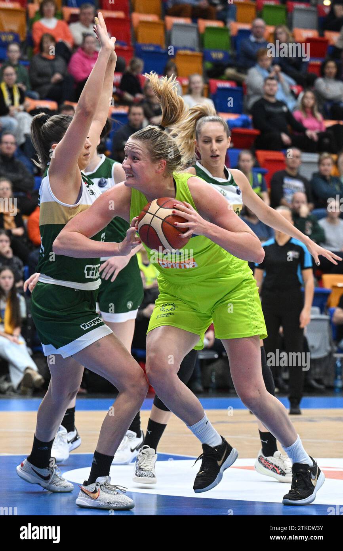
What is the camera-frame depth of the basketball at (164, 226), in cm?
334.0
